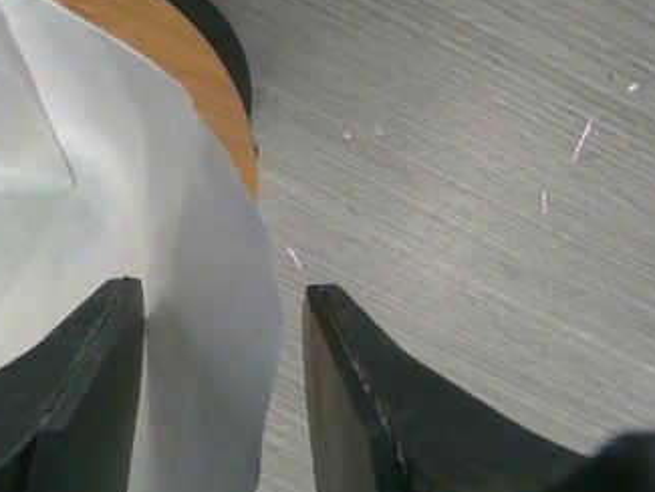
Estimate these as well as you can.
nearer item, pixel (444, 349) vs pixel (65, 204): Pixel (65, 204)
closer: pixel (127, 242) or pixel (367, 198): Pixel (127, 242)
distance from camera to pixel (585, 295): 35 cm
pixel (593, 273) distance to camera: 34 cm
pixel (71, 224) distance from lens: 16 cm
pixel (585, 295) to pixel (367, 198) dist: 9 cm
